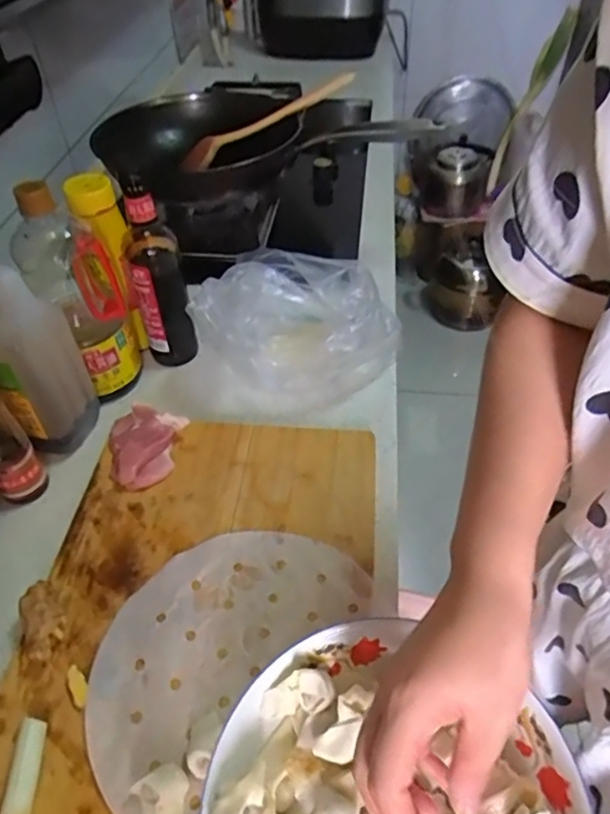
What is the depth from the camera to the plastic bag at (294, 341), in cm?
69.8
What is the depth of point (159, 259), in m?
0.662
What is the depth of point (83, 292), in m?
0.598
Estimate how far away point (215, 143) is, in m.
0.869
